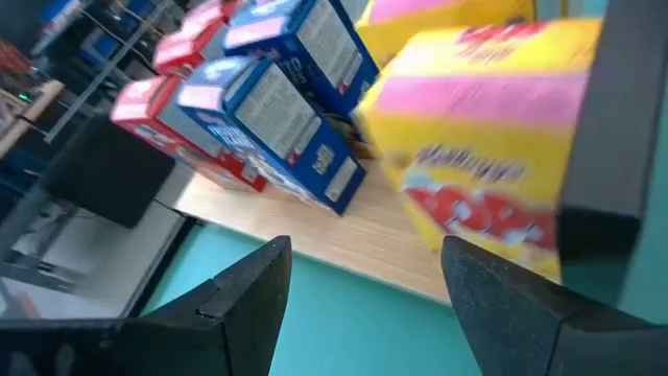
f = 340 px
1. Is it at most 200mm in a straight line from the gripper's fingertips to the blue box at pixel [297, 31]? Answer yes or no.
yes
2. The blue box at pixel [297, 31] is staying where it is; to get the yellow box at pixel [470, 108] there, must it go farther from the camera or closer to it?
farther
3. What's the vertical direction in the image for the gripper to retreat from the yellow box at pixel [470, 108]?
down
4. From the yellow box at pixel [470, 108], is the gripper toward the left or right edge of the image?
left
